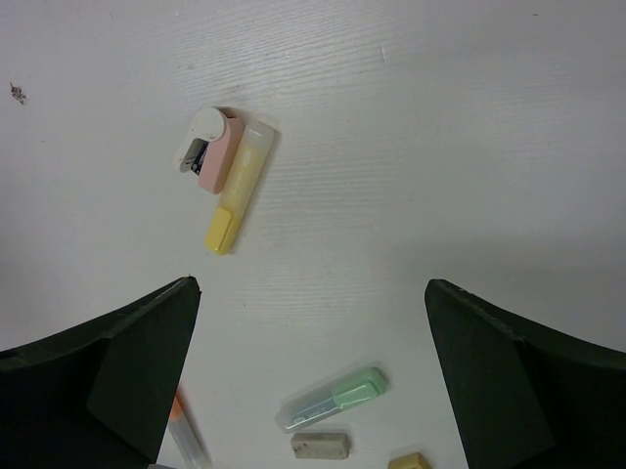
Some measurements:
(1) If the image is given a quarter turn clockwise, would the green highlighter at pixel column 350, row 391 end up above or below the orange highlighter at pixel column 181, row 429? Answer in JSON.
Solution: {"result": "below"}
(2) If you nudge a selection box from the grey eraser to the orange highlighter at pixel column 181, row 429 on this image using arrow keys, do you press left or right? Answer in JSON.
Solution: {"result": "left"}
